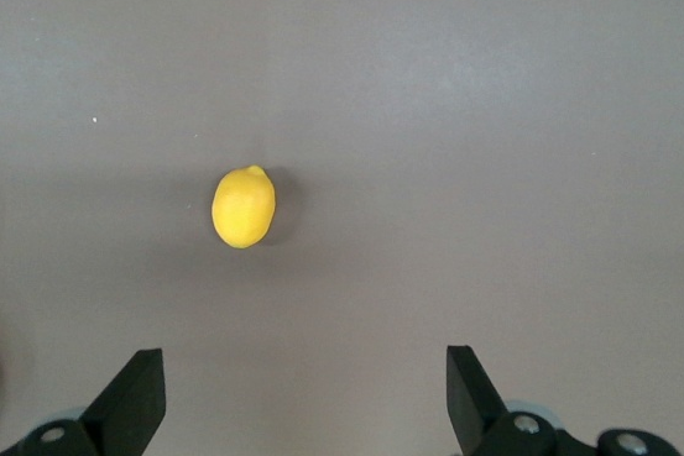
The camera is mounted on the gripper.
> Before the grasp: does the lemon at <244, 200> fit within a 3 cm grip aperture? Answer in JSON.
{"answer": false}
